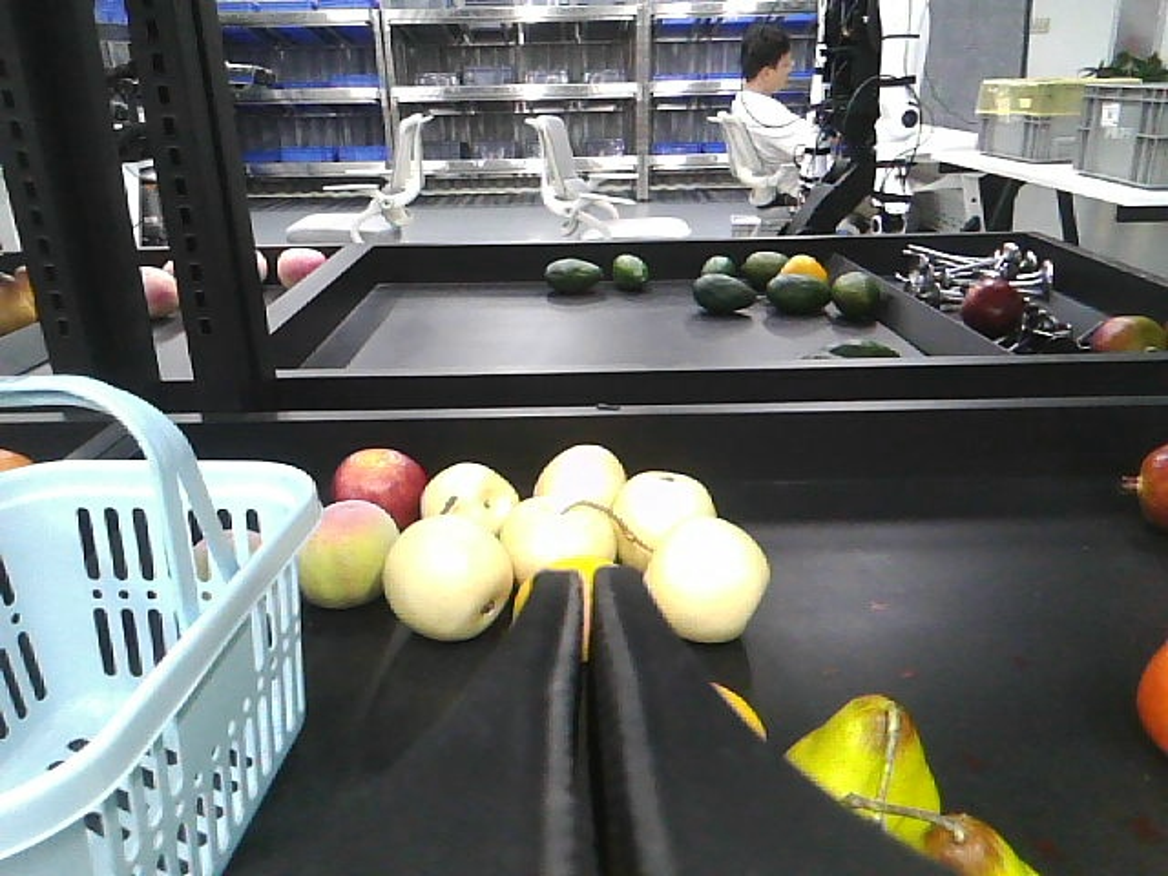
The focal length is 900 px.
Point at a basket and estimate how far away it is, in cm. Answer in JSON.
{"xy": [152, 692], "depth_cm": 32.5}
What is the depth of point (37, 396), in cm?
35.3
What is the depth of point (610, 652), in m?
0.095
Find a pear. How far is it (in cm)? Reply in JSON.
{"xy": [865, 752], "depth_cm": 40.0}
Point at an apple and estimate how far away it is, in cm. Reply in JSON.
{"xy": [448, 575], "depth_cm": 58.1}
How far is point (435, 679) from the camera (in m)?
0.574
